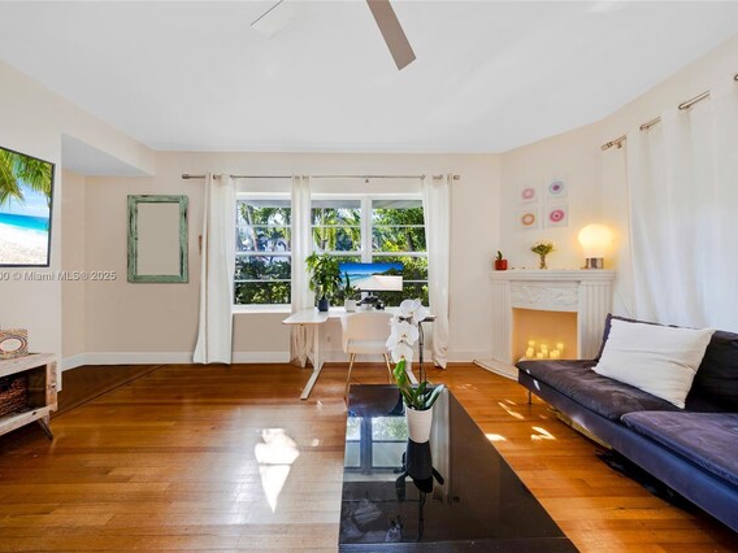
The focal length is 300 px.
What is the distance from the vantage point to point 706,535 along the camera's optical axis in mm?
1324

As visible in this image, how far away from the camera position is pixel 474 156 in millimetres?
3760

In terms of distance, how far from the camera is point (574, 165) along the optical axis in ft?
10.6

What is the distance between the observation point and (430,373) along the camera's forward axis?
11.2ft

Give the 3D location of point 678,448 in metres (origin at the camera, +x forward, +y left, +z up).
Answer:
(1.32, -1.32, -0.73)

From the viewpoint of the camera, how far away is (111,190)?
3.62m

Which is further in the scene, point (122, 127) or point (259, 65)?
point (122, 127)

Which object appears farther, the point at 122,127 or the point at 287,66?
the point at 122,127

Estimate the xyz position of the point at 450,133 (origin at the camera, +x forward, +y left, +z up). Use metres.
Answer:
(3.24, -0.86, 1.52)

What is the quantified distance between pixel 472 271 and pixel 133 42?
3626mm

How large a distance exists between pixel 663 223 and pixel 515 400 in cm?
179

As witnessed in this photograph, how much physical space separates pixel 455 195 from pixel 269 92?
7.61 feet

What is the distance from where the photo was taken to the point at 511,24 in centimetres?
181

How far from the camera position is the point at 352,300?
3527 mm

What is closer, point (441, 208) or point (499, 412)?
point (499, 412)

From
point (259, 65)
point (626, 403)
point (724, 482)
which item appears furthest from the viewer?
point (259, 65)

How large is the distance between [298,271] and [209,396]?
154cm

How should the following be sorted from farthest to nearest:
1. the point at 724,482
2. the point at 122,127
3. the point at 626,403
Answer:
the point at 122,127, the point at 626,403, the point at 724,482

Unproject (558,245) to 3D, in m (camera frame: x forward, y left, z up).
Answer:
(3.29, -2.03, 0.33)

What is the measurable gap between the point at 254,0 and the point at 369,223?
246 cm

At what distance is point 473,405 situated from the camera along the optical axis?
8.43 feet

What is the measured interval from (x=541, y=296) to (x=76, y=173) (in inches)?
211

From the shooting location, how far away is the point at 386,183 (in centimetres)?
377
